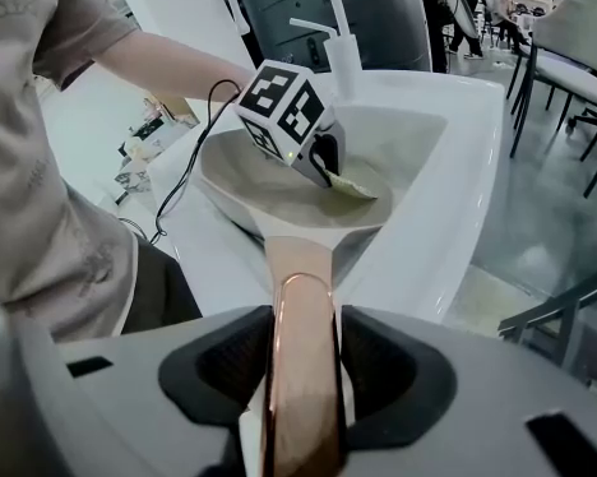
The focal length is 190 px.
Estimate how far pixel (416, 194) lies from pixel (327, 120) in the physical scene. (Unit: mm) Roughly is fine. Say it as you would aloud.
one hundred thirty-six millimetres
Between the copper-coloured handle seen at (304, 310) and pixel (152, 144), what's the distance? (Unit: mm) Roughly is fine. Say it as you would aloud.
nine hundred seven millimetres
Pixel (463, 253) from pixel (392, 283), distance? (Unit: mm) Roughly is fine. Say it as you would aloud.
fifty-one millimetres
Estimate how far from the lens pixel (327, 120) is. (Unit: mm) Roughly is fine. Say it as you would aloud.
two hundred two millimetres
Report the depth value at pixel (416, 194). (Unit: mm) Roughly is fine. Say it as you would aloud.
one hundred forty-four millimetres
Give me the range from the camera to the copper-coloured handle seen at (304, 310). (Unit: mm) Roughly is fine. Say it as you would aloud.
one hundred eight millimetres
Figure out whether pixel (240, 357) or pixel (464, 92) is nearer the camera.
pixel (240, 357)
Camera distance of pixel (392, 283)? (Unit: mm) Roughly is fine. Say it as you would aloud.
one hundred eighteen millimetres
